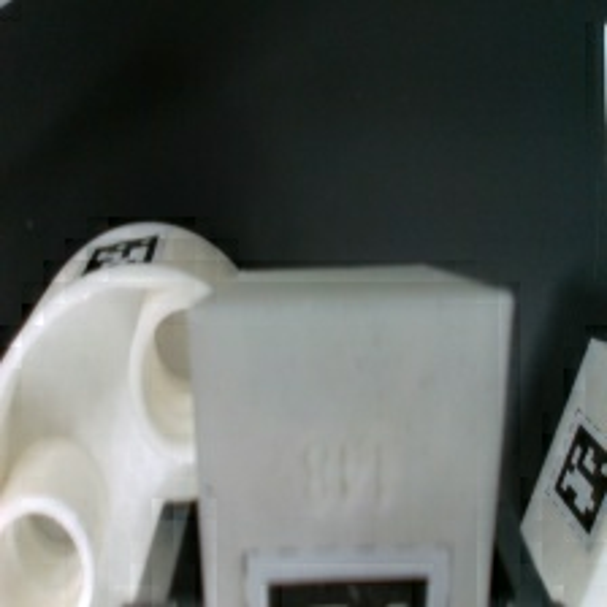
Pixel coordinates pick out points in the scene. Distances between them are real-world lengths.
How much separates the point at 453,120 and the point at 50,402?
15.2 centimetres

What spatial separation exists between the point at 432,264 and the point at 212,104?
9.2 centimetres

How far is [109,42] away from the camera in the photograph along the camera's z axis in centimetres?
13.8

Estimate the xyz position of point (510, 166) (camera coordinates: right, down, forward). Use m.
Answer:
(0.082, -0.030, 0.174)

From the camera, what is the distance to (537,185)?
0.177 m

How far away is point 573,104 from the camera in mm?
174

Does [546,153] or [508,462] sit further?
[508,462]

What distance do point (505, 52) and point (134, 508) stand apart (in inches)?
6.55

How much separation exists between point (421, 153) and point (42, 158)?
133 millimetres

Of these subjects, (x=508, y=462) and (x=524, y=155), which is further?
(x=508, y=462)

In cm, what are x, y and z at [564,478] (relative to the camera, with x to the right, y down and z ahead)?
(11.4, 4.5, 19.0)

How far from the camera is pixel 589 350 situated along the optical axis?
196mm

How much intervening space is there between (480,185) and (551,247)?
39 millimetres

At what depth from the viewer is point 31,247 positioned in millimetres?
143

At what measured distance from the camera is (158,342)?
146 mm

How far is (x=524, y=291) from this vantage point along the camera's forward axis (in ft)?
0.605

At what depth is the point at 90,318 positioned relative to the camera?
0.424 feet

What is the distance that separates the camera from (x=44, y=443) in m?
0.139

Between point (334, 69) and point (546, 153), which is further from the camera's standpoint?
point (546, 153)

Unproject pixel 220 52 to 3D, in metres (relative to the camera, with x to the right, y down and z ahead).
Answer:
(-0.029, -0.047, 0.145)

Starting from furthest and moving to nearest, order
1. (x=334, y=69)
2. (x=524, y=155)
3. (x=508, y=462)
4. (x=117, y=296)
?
(x=508, y=462), (x=524, y=155), (x=334, y=69), (x=117, y=296)

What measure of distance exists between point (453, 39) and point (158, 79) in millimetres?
106

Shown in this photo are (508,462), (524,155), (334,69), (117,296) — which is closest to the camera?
(117,296)
